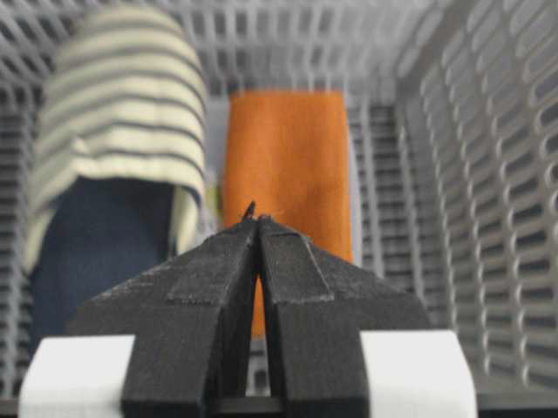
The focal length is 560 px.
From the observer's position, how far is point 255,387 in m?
0.40

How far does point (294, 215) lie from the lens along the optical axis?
34.1 centimetres

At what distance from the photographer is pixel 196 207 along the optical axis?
34.1cm

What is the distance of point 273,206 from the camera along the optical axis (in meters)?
0.34

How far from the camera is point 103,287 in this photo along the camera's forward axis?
32.8 centimetres

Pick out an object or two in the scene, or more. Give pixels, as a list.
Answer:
- cloth (291, 165)
- slipper (123, 148)
